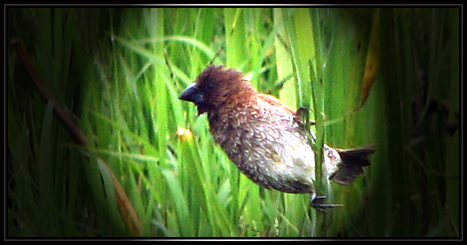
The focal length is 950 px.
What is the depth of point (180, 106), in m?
0.476
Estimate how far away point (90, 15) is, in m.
0.478
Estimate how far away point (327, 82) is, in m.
0.471
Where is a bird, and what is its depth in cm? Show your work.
Pixel: (267, 136)
Edges: (191, 84), (348, 184)
Span in pixels = √((348 − 191)² + (184 − 84)²) = 186 px
Actual span ≈ 9.3 cm
Distance = focal length × actual span ÷ span in pixels = 950 × 9.3 ÷ 186 = 47.5 cm
